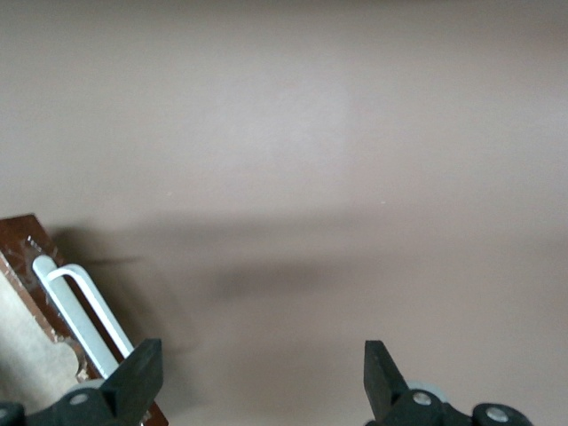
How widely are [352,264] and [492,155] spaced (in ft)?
0.926

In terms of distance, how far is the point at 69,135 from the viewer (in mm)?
514

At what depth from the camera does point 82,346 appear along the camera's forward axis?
0.393 m

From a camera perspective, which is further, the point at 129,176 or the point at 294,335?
the point at 294,335

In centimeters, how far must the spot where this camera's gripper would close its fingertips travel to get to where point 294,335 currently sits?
45.1

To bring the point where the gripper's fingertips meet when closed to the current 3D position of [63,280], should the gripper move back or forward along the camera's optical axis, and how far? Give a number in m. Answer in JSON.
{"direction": "forward", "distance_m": 0.234}

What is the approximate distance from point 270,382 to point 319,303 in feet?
0.560

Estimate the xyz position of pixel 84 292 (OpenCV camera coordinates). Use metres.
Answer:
(-0.236, 0.087, 0.399)

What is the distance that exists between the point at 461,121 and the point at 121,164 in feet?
1.744

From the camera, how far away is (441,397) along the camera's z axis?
2.043ft

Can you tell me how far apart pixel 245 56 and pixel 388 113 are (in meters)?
0.231

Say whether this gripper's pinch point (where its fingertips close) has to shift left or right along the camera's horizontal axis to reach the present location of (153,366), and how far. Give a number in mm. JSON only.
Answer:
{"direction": "left", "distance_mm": 41}

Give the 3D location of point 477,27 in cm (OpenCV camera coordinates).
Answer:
(28.4, -28.4, 50.9)

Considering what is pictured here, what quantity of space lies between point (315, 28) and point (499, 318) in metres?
0.568

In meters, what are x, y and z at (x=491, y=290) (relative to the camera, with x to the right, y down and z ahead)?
(0.352, 0.126, 0.589)

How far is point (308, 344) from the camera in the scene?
0.593m

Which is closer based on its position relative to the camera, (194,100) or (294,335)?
(194,100)

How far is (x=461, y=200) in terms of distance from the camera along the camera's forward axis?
1.828 ft

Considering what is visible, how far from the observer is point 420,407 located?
9.9 centimetres

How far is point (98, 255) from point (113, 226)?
53 millimetres

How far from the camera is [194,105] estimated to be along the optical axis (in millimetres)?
514

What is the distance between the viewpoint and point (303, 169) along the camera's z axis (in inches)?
21.18

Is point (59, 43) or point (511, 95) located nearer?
point (59, 43)

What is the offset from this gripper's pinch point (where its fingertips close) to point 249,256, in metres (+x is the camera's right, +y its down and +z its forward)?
(-0.047, 0.011, 0.397)

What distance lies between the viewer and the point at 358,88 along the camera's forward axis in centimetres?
51.9
